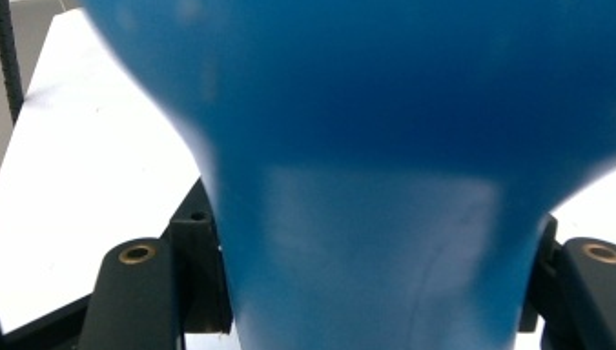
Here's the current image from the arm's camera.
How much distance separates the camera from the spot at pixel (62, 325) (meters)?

approx. 0.068 meters

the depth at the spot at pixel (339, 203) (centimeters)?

approx. 5.3 centimeters

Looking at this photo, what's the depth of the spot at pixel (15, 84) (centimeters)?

approx. 30.5 centimeters

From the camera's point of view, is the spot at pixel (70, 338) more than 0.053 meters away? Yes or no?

yes

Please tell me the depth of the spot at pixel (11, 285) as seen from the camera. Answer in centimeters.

approx. 18.4 centimeters

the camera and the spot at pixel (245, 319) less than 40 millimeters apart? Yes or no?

no

